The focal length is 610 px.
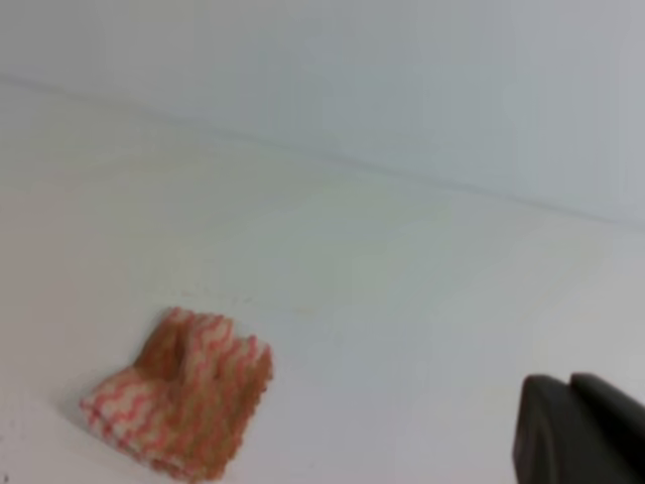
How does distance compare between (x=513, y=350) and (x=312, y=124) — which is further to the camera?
(x=312, y=124)

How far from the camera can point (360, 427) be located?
38.7 cm

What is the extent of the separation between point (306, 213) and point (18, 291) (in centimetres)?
23.9

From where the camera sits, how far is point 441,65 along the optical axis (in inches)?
21.06

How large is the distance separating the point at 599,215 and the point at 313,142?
279 mm

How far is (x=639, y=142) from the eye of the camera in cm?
52.9

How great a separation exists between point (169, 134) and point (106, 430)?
1.124 feet

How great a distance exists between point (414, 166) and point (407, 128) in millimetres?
40

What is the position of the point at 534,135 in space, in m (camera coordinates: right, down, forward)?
(0.199, -0.111, 0.551)

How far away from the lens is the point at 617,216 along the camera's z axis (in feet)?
1.879

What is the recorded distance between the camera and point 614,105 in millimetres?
516

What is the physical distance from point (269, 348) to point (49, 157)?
0.295 metres

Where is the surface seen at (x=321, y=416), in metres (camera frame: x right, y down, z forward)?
(0.007, 0.100, 0.390)

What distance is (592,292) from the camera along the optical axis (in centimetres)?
50.5

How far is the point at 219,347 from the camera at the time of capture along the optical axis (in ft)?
1.352

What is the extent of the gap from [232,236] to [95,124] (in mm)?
216

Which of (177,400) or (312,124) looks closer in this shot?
(177,400)

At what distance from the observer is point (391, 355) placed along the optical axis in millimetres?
434

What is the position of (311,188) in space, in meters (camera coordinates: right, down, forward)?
(0.000, -0.068, 0.578)

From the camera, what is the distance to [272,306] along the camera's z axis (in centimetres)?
45.7

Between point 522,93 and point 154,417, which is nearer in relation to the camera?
point 154,417
